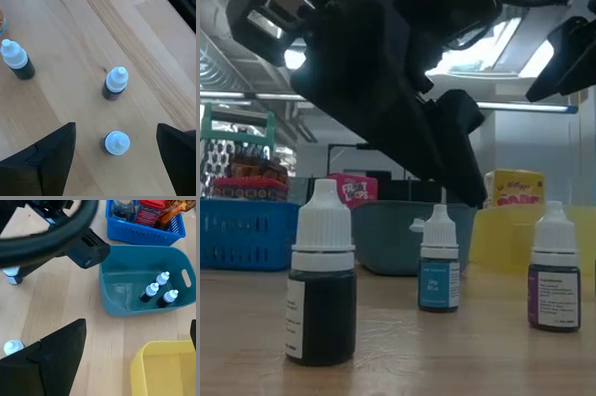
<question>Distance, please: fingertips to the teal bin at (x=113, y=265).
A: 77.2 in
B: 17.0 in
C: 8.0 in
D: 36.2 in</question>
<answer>C</answer>
